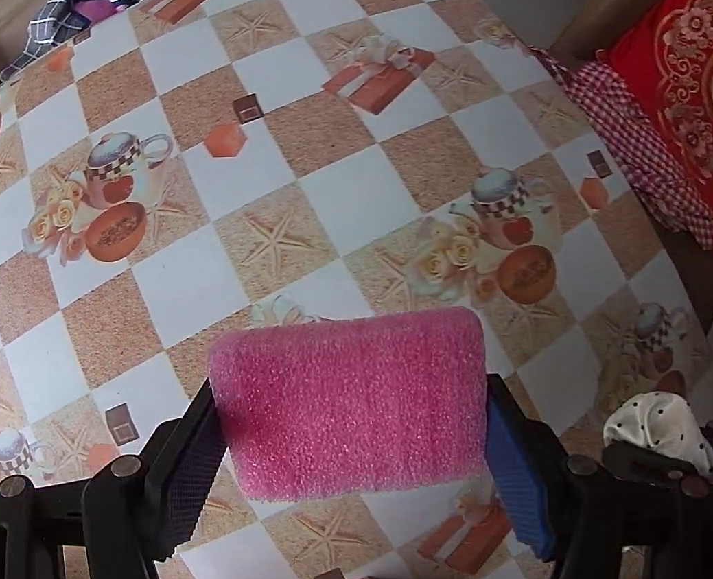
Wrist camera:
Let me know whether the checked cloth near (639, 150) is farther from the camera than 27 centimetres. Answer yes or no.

Yes.

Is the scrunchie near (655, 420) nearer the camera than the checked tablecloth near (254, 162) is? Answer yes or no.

Yes.

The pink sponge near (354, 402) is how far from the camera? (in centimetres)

About 10.1 centimetres.

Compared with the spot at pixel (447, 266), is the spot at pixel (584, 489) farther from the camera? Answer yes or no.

No.

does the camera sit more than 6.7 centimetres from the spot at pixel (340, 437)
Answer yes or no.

Yes.

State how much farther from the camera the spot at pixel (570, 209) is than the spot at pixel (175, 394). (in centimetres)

About 5.6 centimetres.

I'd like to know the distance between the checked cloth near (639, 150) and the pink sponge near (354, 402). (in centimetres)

About 55.5 centimetres.

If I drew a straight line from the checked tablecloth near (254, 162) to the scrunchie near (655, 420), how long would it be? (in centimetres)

About 29.2 centimetres.

